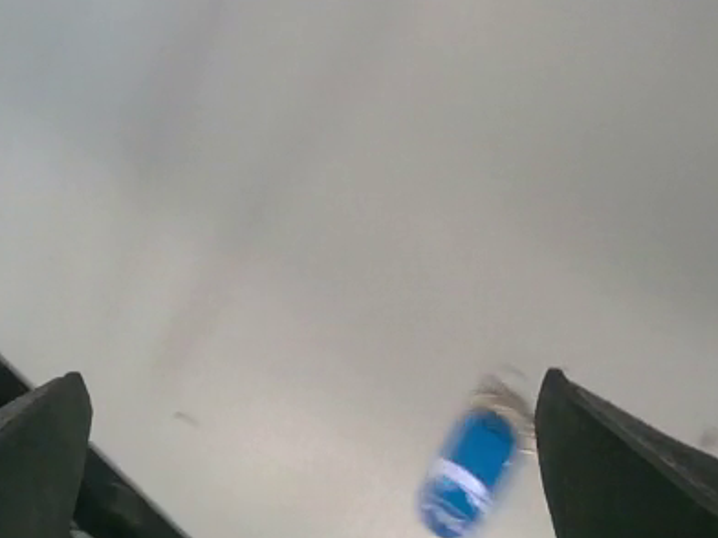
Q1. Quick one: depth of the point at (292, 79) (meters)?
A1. 0.326 m

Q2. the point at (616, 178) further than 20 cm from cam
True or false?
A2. true

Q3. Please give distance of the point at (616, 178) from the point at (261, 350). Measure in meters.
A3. 0.149 m

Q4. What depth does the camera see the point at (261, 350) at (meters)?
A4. 0.319 m

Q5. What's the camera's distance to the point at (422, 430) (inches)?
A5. 11.2 in

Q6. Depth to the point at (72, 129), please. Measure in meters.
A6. 0.382 m

